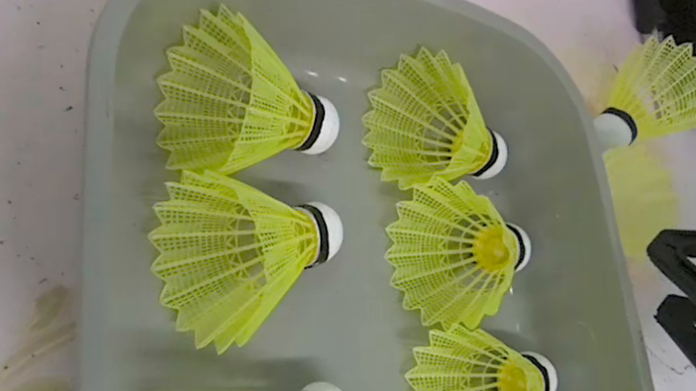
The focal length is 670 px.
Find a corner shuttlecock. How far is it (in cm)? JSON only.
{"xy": [234, 113], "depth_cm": 25.4}
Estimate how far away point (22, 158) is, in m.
0.257
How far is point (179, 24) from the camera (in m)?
0.266
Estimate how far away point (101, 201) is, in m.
0.203
